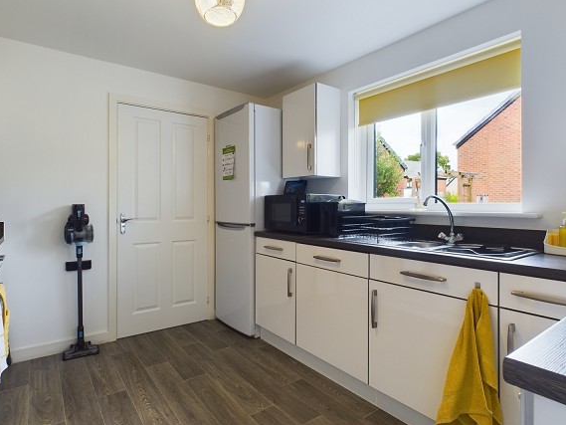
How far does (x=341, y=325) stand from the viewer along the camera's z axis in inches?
81.1

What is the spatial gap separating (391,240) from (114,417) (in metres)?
2.00

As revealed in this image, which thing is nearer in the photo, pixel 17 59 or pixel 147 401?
pixel 147 401

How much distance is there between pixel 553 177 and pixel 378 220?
0.92 meters

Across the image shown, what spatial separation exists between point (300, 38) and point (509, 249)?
1913 mm

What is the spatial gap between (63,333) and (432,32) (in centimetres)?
350

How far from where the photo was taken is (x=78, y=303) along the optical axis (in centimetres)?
241

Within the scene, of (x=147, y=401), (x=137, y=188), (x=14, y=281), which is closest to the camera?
(x=147, y=401)

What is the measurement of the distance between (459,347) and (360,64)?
7.30ft

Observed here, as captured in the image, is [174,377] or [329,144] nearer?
[174,377]

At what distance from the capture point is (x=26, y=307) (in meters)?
2.24

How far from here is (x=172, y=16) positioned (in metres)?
2.06

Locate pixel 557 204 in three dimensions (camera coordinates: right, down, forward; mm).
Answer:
(1423, -40, 1879)

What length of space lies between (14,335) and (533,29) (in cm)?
383

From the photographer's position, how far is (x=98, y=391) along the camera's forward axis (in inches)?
75.1

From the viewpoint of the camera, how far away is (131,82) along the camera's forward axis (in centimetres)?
276

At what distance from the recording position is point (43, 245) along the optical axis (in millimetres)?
2320

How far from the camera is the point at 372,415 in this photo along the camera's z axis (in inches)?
73.6

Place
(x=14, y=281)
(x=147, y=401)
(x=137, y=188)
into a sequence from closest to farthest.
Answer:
(x=147, y=401), (x=14, y=281), (x=137, y=188)

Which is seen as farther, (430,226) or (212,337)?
(212,337)

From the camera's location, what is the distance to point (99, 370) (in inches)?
84.6

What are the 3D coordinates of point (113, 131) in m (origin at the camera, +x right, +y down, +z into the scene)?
(-1.45, -0.68, 2.63)

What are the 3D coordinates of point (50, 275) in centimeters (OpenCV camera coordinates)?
(-182, 49, 235)
